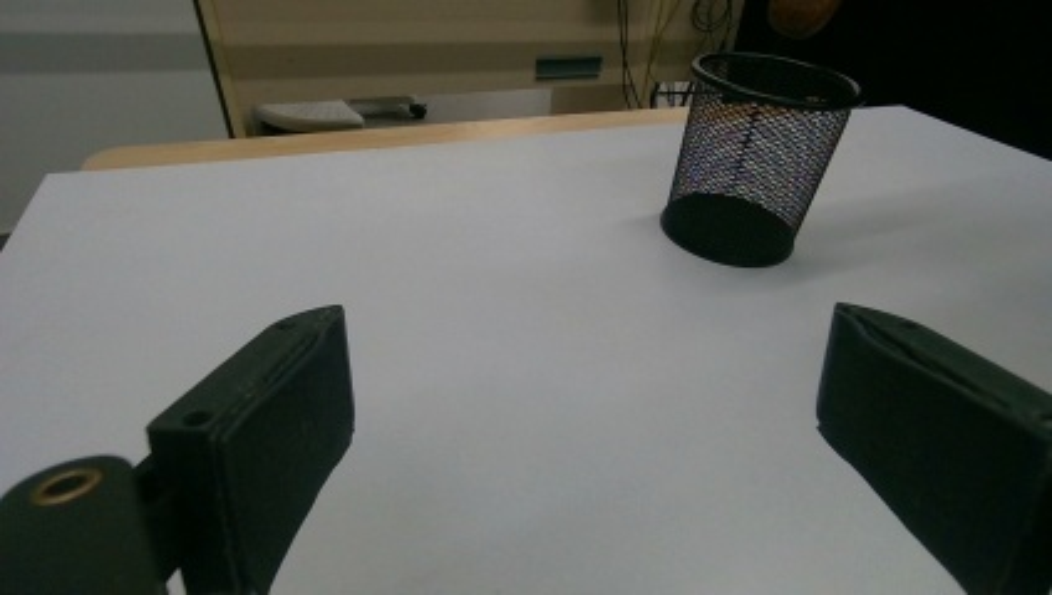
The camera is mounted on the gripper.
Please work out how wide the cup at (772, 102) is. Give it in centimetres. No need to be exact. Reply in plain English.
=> The real width of the cup at (772, 102) is roughly 8 cm.
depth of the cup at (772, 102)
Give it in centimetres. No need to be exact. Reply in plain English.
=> The distance between the camera and the cup at (772, 102) comes out to 26 cm.
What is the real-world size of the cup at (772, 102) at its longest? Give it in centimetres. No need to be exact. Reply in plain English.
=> Tip to tip, the cup at (772, 102) measures about 13 cm.
